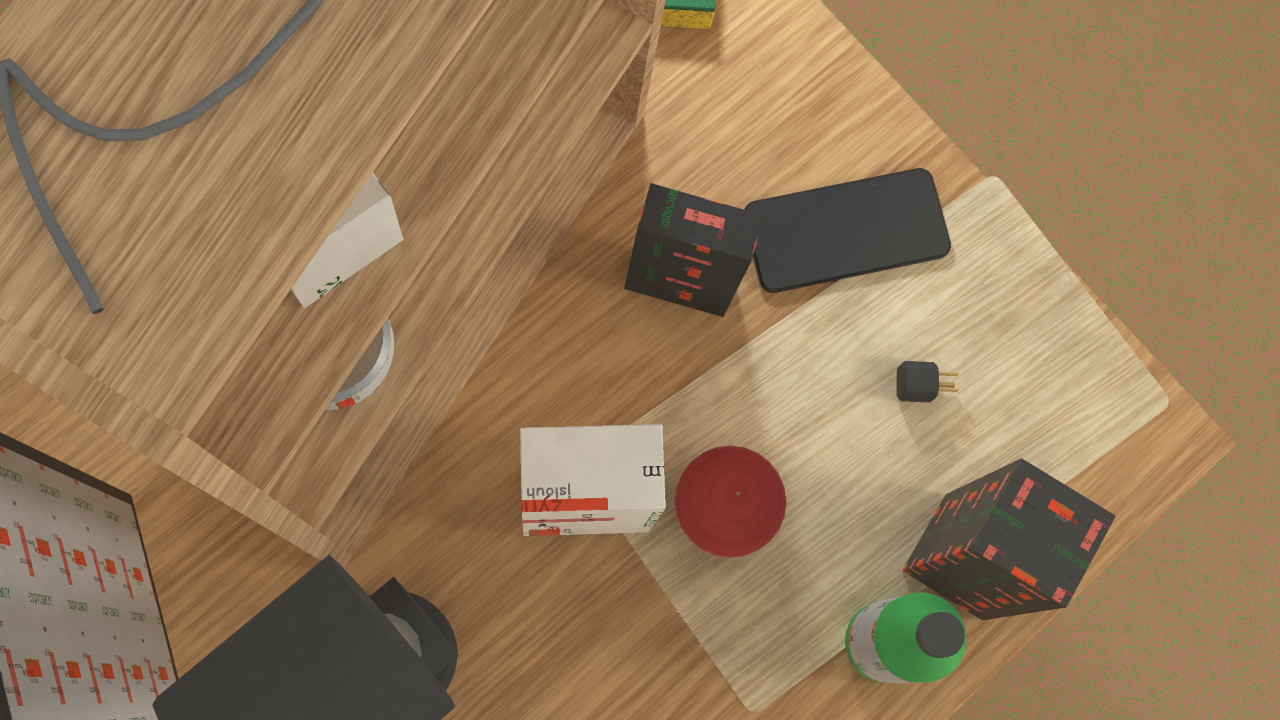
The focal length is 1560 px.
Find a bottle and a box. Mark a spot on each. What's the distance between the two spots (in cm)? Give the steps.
Bottle: pixel (906, 639), depth ≈ 105.8 cm
Box: pixel (591, 479), depth ≈ 104.7 cm
Offset in the image plane ≈ 24.0 cm
Depth offset = 105.8 - 104.7 = 1.1 cm
Distance = sqrt(offset in the image plane^2 + depth offset^2) = sqrt(24.0^2 + 1.1^2) = 24.0 cm
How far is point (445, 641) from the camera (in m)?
1.061
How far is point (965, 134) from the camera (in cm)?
201.9
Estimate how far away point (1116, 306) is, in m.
1.984
